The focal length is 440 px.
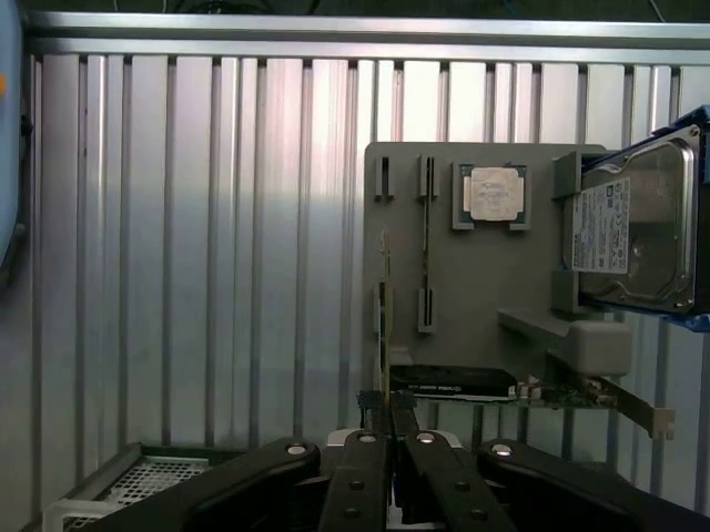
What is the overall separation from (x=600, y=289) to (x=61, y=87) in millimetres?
478

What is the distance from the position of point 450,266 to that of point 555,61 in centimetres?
20.2

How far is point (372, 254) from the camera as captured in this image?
37.5 centimetres

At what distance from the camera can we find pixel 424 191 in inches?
13.88

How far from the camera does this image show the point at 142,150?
1.265 feet

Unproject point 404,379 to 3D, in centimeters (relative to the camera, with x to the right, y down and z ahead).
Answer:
(3.6, 7.6, 30.8)

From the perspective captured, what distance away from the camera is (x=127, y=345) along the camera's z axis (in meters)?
0.39

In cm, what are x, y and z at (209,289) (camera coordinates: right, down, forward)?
(-12.8, 1.6, 38.6)

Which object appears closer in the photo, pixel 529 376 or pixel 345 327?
pixel 529 376

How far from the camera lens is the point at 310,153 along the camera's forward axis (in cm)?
38.2

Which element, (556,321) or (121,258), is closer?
(556,321)

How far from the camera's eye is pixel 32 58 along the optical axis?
38.4cm

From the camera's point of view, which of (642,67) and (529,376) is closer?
(529,376)

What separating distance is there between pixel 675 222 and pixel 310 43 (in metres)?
0.31

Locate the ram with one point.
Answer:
(383, 320)

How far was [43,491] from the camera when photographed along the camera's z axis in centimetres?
38.8

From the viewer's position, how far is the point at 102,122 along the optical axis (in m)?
0.39

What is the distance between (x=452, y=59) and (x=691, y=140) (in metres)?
0.21
